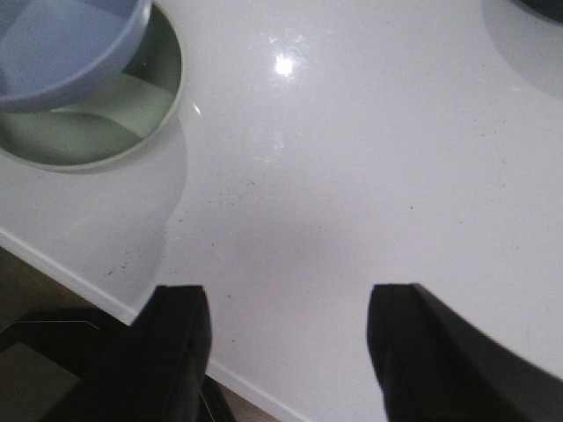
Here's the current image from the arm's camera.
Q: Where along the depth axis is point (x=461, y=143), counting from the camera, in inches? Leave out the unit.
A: 13.2
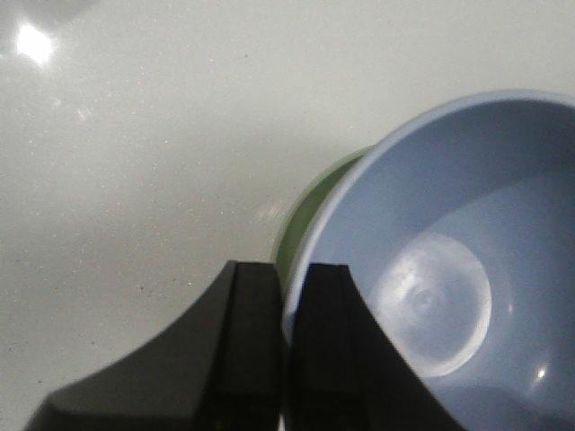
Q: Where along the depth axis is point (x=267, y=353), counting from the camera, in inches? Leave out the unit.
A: 3.1
